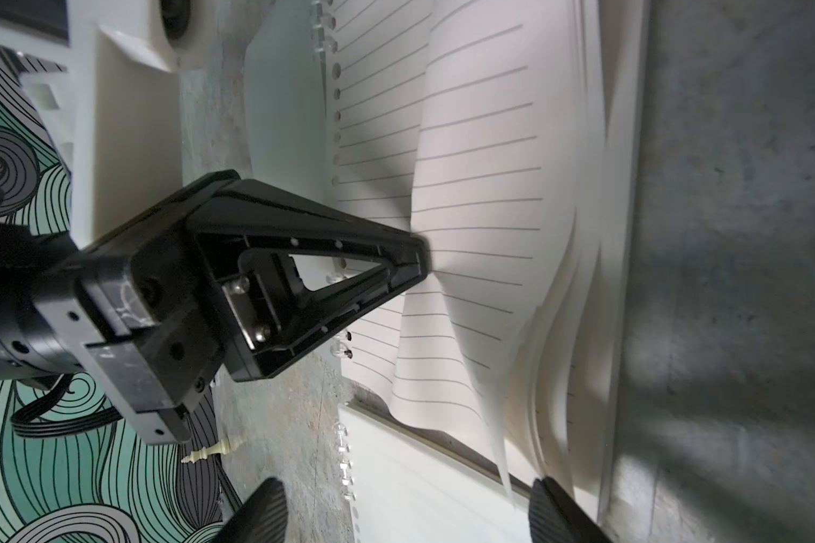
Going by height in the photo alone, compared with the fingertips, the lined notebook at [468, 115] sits higher.
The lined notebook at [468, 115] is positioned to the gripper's right.
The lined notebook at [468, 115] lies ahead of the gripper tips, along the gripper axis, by 7.4 cm.
